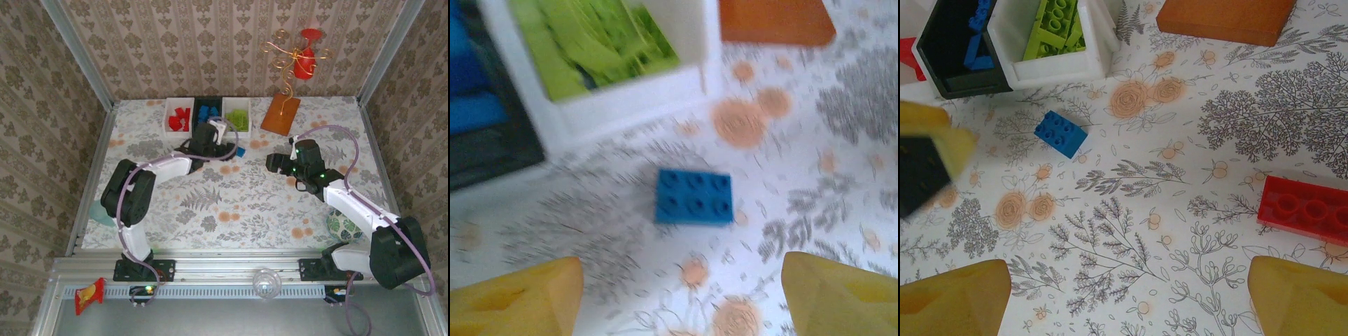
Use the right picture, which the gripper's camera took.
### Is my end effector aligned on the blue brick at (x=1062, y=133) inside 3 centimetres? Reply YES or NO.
NO.

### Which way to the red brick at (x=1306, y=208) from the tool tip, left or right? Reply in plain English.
The lateral correction needed for the red brick at (x=1306, y=208) is to the right.

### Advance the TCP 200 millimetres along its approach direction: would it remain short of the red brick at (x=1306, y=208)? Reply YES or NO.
NO.

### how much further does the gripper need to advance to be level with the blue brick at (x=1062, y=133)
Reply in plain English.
The gripper's remaining advance to be level with the blue brick at (x=1062, y=133) is 7.8 inches.

